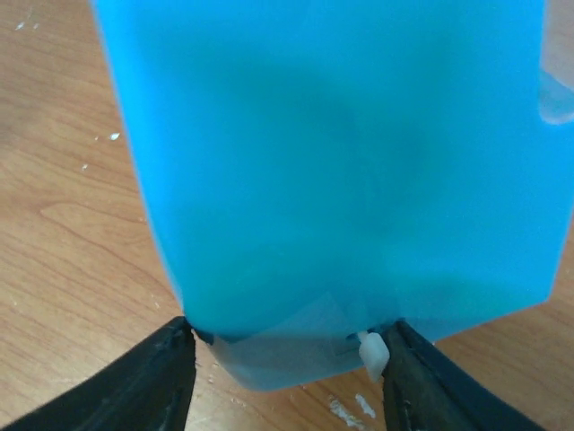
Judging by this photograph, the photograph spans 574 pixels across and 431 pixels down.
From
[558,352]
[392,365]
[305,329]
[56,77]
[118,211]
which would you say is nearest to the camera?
[392,365]

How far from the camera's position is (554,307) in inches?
5.65

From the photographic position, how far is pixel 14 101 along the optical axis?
19.5 centimetres

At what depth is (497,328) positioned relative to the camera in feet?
0.467

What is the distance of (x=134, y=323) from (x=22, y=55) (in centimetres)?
17.5

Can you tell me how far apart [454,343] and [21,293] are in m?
0.193

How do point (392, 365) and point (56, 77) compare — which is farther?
point (56, 77)

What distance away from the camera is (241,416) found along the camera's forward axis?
0.139 metres

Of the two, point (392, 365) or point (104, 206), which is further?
point (104, 206)

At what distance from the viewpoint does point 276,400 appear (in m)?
0.140

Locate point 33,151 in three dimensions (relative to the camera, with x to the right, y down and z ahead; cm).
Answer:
(-13.4, -3.3, 18.4)

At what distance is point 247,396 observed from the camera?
14.2cm

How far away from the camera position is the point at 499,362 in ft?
0.455

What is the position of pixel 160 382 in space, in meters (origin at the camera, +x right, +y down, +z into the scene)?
(-0.022, 0.030, 0.062)

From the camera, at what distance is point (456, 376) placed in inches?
2.51

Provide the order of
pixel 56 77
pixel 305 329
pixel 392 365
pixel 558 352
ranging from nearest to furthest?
1. pixel 392 365
2. pixel 305 329
3. pixel 558 352
4. pixel 56 77

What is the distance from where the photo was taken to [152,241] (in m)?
0.164

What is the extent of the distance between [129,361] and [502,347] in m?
0.141

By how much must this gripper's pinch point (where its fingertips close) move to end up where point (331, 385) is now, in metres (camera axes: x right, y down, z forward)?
(0.016, 0.036, 0.044)

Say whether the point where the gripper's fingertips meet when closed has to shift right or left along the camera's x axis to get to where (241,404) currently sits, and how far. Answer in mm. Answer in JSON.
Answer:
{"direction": "left", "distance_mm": 20}

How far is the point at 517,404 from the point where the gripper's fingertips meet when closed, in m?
0.104

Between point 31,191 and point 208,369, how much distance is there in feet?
0.417

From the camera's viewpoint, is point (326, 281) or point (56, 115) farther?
point (56, 115)

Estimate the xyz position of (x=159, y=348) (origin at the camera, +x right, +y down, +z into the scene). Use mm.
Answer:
(-26, 28, 72)

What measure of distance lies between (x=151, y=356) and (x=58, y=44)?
21.6cm

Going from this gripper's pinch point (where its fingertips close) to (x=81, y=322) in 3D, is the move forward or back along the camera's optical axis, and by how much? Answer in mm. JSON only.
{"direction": "forward", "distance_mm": 59}
